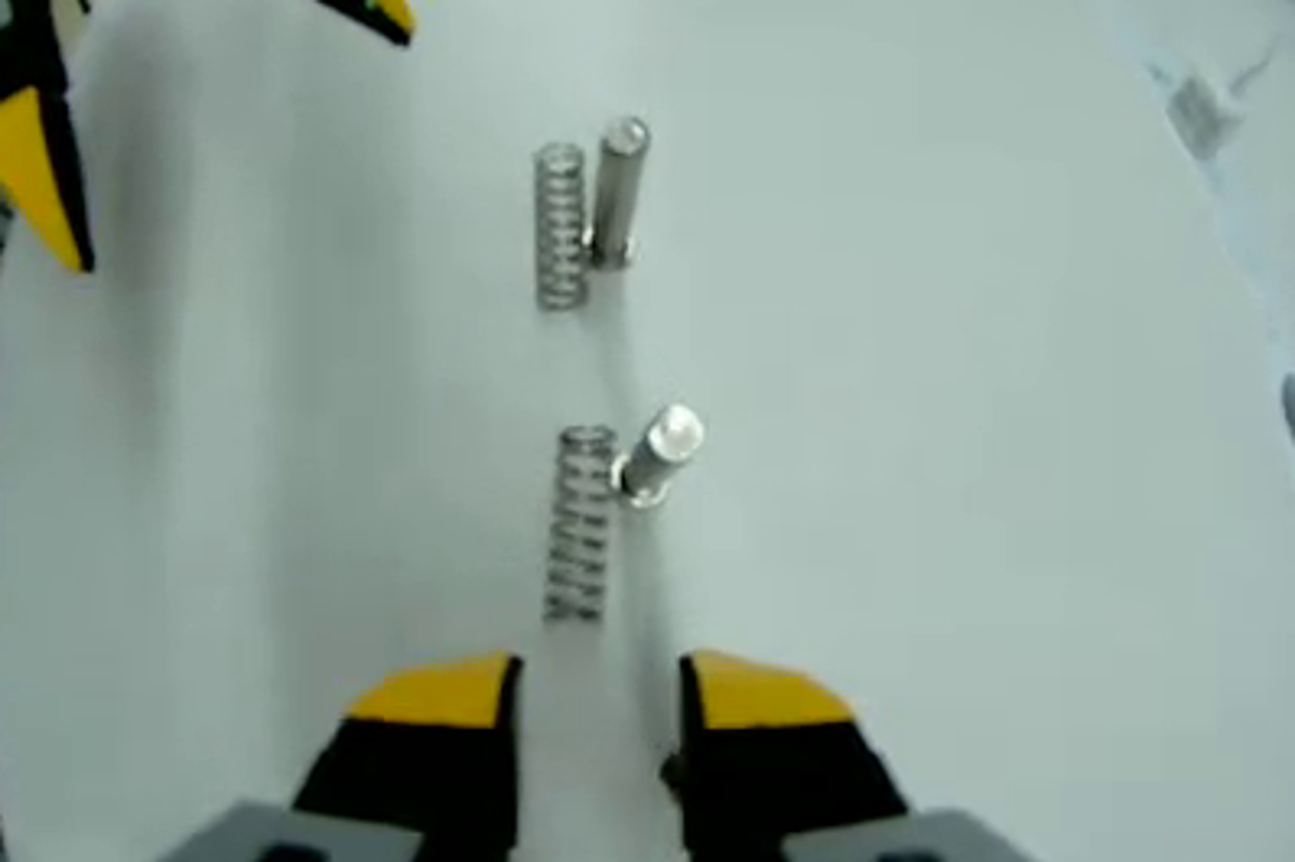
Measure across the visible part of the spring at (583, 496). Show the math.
True size ~ 5.3 cm
Endpoints: (572, 618), (590, 427)
Apparent size = sqrt((590 - 572)**2 + (618 - 427)**2) = 192 px
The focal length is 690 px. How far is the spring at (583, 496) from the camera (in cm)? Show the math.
Distance = focal length * true size / apparent size = 690 * 5.3 / 192 = 19.0 cm
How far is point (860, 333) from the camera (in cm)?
21.0
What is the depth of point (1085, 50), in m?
0.287
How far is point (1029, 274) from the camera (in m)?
0.225
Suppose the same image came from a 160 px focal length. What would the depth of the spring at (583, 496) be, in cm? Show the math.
Distance = focal length * true size / apparent size = 160 * 5.3 / 192 = 4.4 cm
